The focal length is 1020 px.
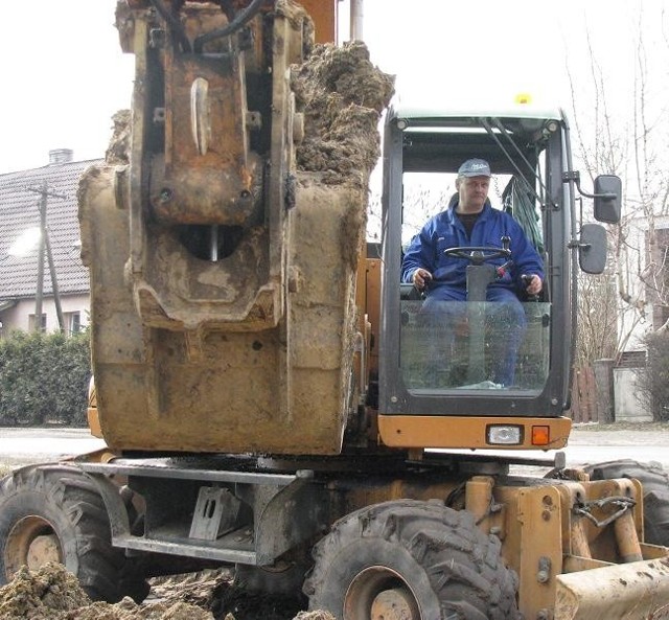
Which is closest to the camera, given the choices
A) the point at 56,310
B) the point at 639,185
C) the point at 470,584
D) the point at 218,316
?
the point at 218,316

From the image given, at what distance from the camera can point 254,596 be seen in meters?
5.77

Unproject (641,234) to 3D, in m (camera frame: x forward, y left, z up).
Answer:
(24.25, -7.30, 1.79)

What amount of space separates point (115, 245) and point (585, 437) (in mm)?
13170

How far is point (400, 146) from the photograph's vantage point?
4977 millimetres

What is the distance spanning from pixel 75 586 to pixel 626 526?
2.53 m

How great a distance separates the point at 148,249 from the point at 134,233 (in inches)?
4.1

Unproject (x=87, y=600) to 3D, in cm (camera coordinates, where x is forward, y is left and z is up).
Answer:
(434, 105, -124)

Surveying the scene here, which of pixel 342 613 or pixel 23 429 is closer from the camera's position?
pixel 342 613

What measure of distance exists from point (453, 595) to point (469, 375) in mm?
1133

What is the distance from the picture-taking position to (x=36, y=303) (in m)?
28.8

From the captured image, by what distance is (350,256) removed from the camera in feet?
12.3

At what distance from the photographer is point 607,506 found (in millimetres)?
4910

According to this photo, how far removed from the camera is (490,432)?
4691mm

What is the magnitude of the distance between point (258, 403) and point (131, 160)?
1.22m

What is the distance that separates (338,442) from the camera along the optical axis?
413cm

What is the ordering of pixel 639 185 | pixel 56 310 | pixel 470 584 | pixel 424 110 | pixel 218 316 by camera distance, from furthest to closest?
pixel 56 310 > pixel 639 185 > pixel 424 110 > pixel 470 584 > pixel 218 316

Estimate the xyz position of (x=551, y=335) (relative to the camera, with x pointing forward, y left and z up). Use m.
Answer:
(4.87, -1.04, -0.12)

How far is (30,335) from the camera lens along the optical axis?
79.6 ft

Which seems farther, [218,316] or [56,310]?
[56,310]

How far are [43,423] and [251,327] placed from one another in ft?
71.5

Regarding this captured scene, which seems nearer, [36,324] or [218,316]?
[218,316]

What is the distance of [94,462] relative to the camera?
19.6ft
